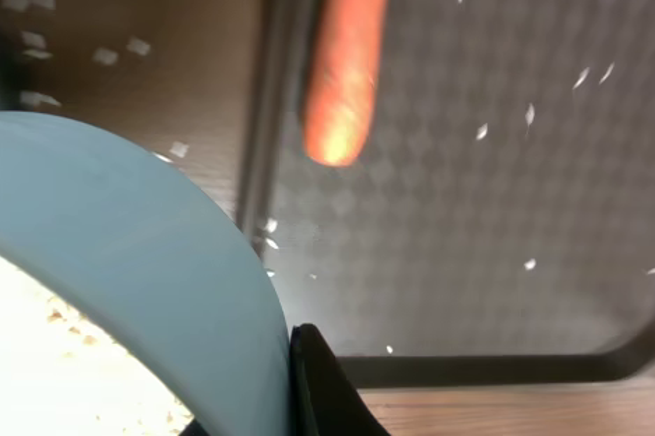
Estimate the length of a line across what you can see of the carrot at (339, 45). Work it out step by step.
Physical size: about 2.7 cm
Edges: (317, 43), (379, 51)
Apparent size = sqrt((379 - 317)^2 + (51 - 43)^2) = 63 px
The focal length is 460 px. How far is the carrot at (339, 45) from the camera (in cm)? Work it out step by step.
Distance from the camera = focal length * physical size / apparent size = 460 * 2.7 / 63 = 19.7 cm
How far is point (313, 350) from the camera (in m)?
0.078
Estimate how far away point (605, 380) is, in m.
0.304
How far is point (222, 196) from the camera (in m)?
0.221
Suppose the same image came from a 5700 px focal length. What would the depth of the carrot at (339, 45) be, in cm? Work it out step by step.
Distance from the camera = focal length * physical size / apparent size = 5700 * 2.7 / 63 = 244.3 cm
